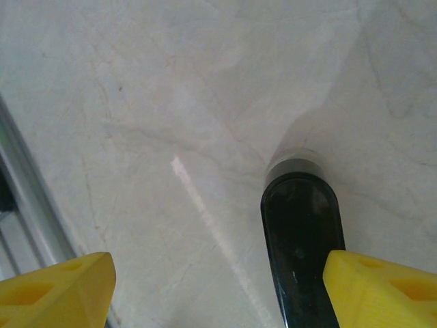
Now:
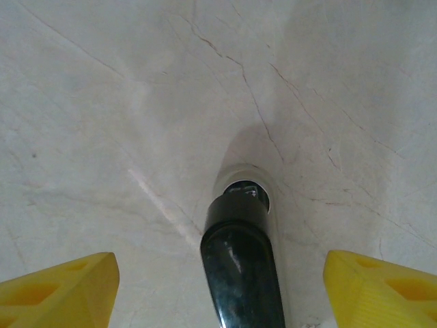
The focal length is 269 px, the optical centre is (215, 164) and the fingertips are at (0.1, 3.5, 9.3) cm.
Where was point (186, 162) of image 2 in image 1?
[275, 107]
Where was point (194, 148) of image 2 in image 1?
[287, 92]
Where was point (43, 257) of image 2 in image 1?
[109, 193]
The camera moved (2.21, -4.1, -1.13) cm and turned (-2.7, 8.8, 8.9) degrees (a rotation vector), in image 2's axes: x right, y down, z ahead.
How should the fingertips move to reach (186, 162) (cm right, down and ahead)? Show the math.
Match in image 1: (275, 107)
Lens distortion: small
Without the rotation = (275, 107) rotated by (2.7, -8.8, -8.9) degrees = (223, 90)
Shift in y = 90 - 162 = -72 px
Pixels from centre = 90 - 164 = -74 px
Depth = (focal length * move down - pixels from centre * move ahead) / shift = (269 * (-4.1) - (-74) * (-1.13)) / (-72) = (-1102.9 - 83.62) / (-72) = -1186.52 / (-72) = 16.5 cm
Right of the camera = (x - centre x) * depth / focal length = (186 - 215) * 16.5 / 269 = -1.8 cm
Down from the camera = (y - centre y) * depth / focal length = (162 - 164) * 16.5 / 269 = -0.1 cm
From the fingertips = (right, down, depth) - fingertips = (-1.8, -0.1, 16.5) - (0.1, 3.5, 9.3) = (-1.9, -3.6, 7.2) cm
Between the fingers? no
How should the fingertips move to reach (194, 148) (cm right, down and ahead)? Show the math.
Match in image 1: (287, 92)
Lens distortion: small
Without the rotation = (287, 92) rotated by (2.7, -8.8, -8.9) degrees = (232, 73)
Shift in y = 73 - 148 = -75 px
Pixels from centre = 73 - 164 = -91 px
Depth = (focal length * move down - pixels from centre * move ahead) / shift = (269 * (-4.1) - (-91) * (-1.13)) / (-75) = (-1102.9 - 102.83) / (-75) = -1205.73 / (-75) = 16.1 cm
Right of the camera = (x - centre x) * depth / focal length = (194 - 215) * 16.1 / 269 = -1.3 cm
Down from the camera = (y - centre y) * depth / focal length = (148 - 164) * 16.1 / 269 = -1.0 cm
From the fingertips = (right, down, depth) - fingertips = (-1.3, -1.0, 16.1) - (0.1, 3.5, 9.3) = (-1.4, -4.5, 6.8) cm
Between the fingers? no
